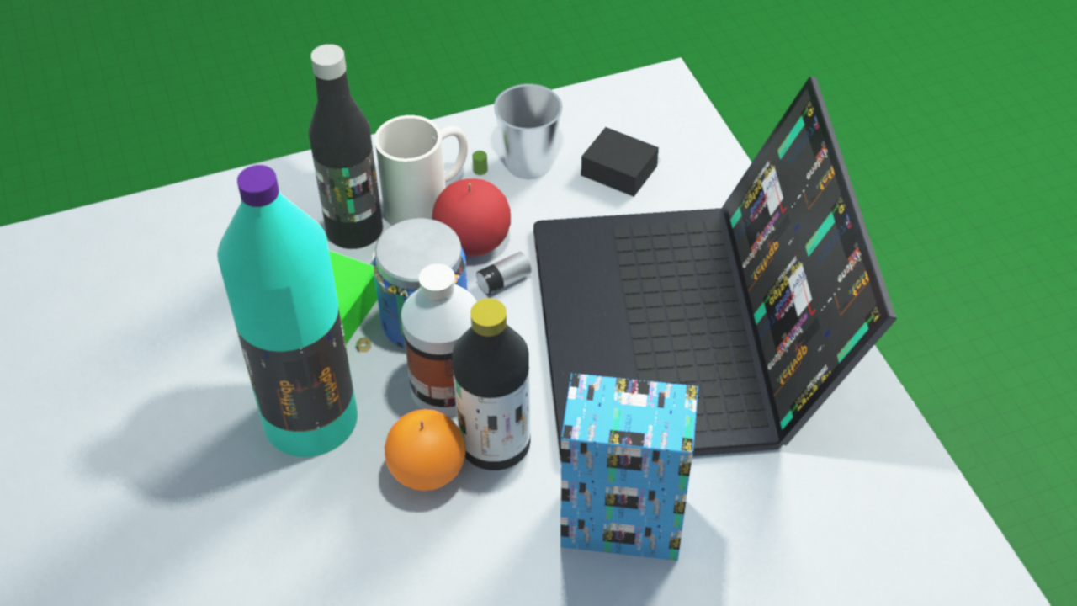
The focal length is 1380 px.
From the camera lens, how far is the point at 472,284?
1395mm

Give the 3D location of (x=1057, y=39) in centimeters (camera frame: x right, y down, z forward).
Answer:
(112.9, -57.2, 301.1)

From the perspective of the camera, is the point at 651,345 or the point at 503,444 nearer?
the point at 503,444

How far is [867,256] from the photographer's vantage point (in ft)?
3.85

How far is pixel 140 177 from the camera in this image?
275.3 cm

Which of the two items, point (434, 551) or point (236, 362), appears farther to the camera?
point (236, 362)

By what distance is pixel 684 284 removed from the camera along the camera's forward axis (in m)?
1.38

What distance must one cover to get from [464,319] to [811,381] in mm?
311

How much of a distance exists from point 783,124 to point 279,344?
21.38 inches

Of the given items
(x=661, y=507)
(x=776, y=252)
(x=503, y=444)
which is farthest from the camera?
(x=776, y=252)

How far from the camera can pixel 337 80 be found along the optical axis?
1.28 m

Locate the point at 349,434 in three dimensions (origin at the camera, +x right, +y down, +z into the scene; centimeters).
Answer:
(-17.4, 12.1, 127.4)

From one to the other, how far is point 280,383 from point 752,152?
1776 mm

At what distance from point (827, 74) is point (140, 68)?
4.825 feet

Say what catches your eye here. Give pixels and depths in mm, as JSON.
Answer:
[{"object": "block", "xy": [619, 161], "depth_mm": 1469}, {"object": "laptop", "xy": [725, 292], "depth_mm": 1369}]

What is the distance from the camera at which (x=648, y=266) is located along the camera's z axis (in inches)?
54.82

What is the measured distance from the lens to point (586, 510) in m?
1.15

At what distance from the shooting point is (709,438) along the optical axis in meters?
1.26
